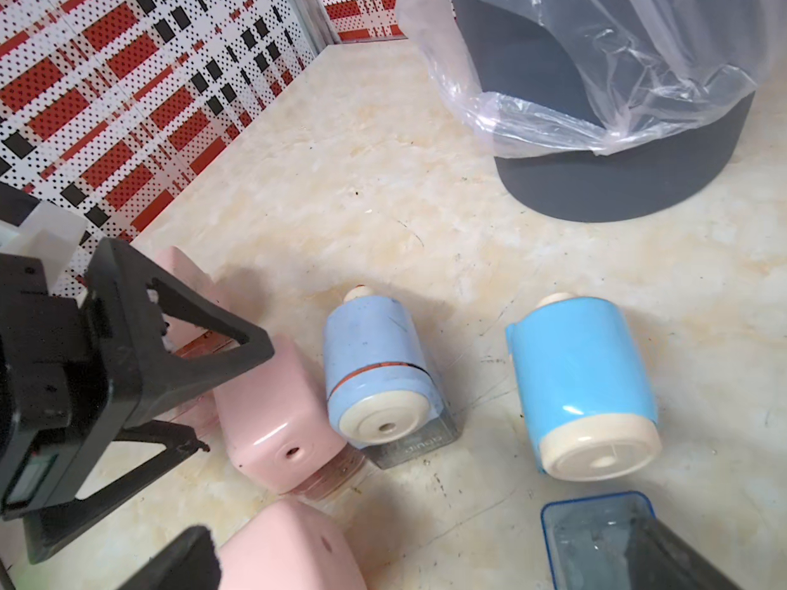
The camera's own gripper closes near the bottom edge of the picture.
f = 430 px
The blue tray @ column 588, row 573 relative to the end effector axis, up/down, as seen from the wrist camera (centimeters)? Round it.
11 cm down in the tool frame.
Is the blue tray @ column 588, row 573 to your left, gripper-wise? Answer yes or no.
no
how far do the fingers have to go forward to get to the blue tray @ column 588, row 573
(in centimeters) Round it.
It's 7 cm.
